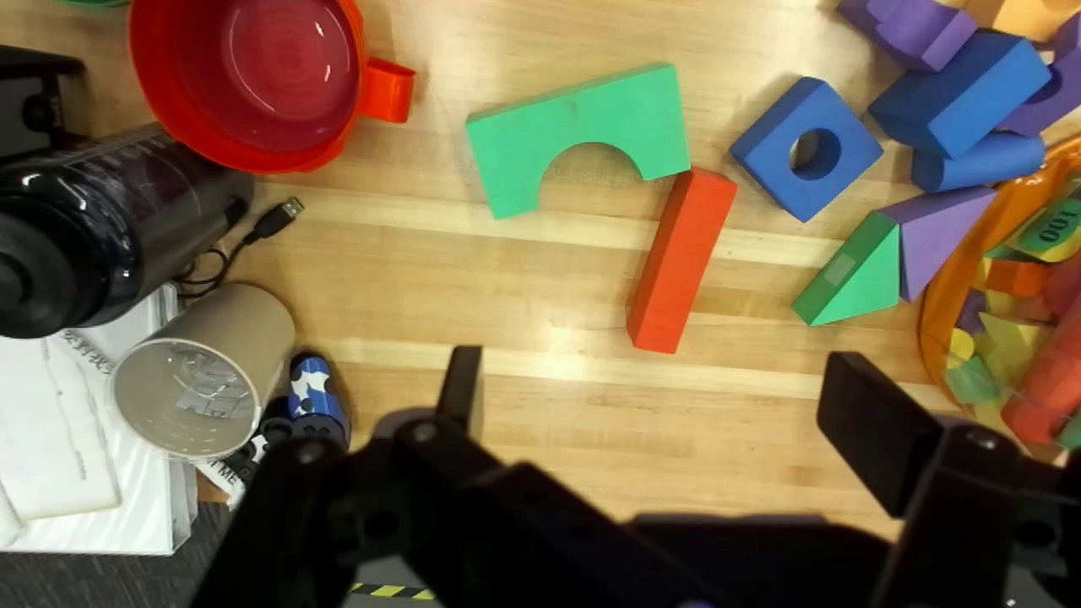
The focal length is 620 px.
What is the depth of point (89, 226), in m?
0.32
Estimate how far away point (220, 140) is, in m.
0.41
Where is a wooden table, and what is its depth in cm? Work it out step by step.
Position in the image: (379, 269)
Endpoints: (236, 267), (819, 267)
Size in the image = 819 − 236 = 583 px
Actual size ≈ 48.5 cm
Distance from the camera = focal length × actual size / size in the image = 620 × 48.5 / 583 = 51.6 cm
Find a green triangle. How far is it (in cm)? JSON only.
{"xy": [858, 274], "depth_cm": 49.7}
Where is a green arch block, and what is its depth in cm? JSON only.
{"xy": [582, 126], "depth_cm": 43.5}
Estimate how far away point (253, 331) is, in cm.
45.7
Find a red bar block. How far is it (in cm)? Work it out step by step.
Position in the image: (681, 263)
Endpoints: (643, 350), (711, 171)
Size in the image = √((711 − 643)² + (350 − 171)²) = 191 px
Actual size ≈ 15.1 cm
Distance from the camera = focal length × actual size / size in the image = 620 × 15.1 / 191 = 49.0 cm
